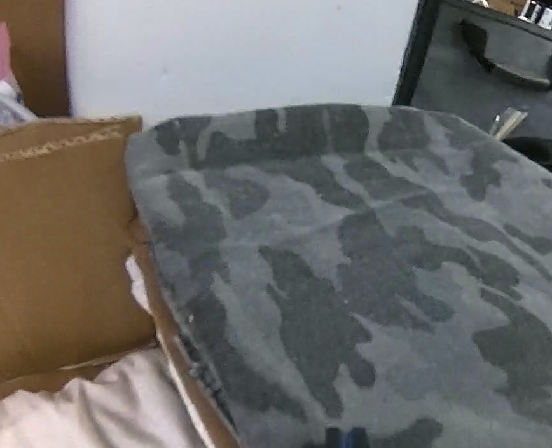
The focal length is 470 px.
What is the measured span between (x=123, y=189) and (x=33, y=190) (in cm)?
5.5

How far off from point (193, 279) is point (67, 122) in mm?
142

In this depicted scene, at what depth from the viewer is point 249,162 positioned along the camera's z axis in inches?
10.11

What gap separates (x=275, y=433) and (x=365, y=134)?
8.05 inches

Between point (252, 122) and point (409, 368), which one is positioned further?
point (252, 122)

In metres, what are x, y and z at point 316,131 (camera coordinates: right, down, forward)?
(0.023, -0.055, 0.275)

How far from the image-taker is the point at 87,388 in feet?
1.065

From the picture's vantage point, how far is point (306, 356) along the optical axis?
0.163m

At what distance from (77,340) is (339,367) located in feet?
0.796

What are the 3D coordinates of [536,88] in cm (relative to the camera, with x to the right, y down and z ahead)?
(36.1, -21.5, 58.3)

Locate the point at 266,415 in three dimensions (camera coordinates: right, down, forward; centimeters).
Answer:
(-0.4, 6.1, 14.0)

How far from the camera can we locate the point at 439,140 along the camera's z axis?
0.305 meters

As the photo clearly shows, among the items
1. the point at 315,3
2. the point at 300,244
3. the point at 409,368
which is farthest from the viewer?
the point at 315,3

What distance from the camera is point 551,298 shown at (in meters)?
0.199

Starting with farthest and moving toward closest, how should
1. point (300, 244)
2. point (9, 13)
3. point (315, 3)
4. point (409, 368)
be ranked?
point (9, 13), point (315, 3), point (300, 244), point (409, 368)

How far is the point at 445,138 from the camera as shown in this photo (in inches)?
12.07

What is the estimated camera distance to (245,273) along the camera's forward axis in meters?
0.194

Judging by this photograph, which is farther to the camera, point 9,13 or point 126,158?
point 9,13

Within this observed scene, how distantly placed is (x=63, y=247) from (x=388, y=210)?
0.647 feet

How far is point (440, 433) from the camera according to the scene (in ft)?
0.442

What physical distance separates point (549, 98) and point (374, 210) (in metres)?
0.522

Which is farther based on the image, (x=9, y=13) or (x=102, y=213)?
(x=9, y=13)

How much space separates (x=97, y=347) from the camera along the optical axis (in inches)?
13.33
